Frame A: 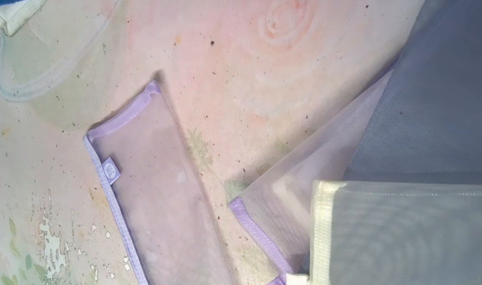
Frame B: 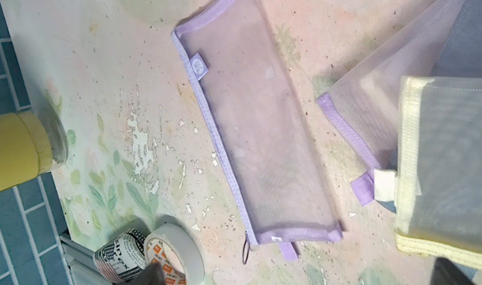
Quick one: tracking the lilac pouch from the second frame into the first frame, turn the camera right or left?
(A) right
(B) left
(B)
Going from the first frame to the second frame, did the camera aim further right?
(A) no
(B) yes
(A)
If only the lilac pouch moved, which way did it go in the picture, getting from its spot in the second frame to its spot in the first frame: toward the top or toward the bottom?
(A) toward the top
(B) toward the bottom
(B)
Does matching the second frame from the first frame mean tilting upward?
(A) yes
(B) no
(B)
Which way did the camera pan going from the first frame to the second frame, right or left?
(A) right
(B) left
(B)
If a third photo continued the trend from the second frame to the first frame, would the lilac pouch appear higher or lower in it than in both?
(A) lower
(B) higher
(A)
